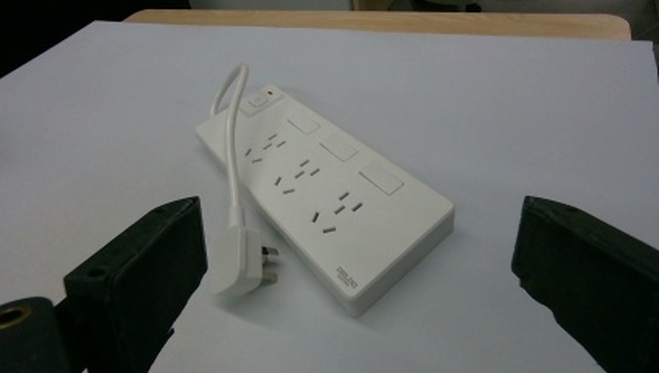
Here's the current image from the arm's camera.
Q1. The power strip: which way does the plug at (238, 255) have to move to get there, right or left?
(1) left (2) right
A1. (2) right

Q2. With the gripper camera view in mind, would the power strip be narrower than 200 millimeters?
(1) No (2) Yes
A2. (2) Yes

